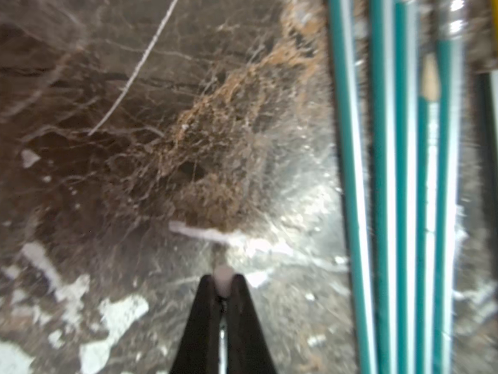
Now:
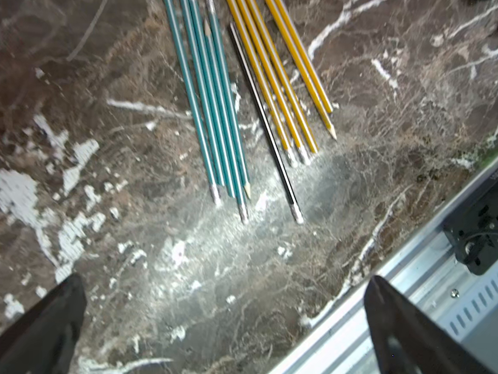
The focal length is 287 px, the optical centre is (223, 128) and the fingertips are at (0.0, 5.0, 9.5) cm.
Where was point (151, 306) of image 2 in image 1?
out of view
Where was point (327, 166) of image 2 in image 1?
out of view
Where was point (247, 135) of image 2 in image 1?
[459, 310]
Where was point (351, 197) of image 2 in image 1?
out of view
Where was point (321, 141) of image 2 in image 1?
out of view
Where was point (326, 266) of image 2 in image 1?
out of view
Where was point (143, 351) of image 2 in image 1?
out of view
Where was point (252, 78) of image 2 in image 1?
out of view
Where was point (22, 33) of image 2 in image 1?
out of view
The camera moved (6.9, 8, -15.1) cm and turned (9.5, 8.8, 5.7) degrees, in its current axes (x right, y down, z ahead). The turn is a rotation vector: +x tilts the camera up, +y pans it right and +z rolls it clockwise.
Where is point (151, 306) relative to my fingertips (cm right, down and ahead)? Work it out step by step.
Match in image 1: out of view, so can't triangulate
Estimated depth ≈ 26.6 cm
Right of the camera ≈ -6.6 cm
Down from the camera ≈ 15.4 cm
From the fingertips = (right, down, depth) - fingertips = (-6.6, 15.4, 26.6) - (0.0, 5.0, 9.5) = (-6.6, 10.4, 17.1) cm
Between the fingers? no
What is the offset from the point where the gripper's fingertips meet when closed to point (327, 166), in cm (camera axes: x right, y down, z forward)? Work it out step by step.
Match in image 1: out of view, so can't triangulate
Estimated depth ≈ 29.3 cm
Right of the camera ≈ 10.7 cm
Down from the camera ≈ 3.6 cm
From the fingertips = (right, down, depth) - fingertips = (10.7, 3.6, 29.3) - (0.0, 5.0, 9.5) = (10.7, -1.4, 19.8) cm
Between the fingers? no
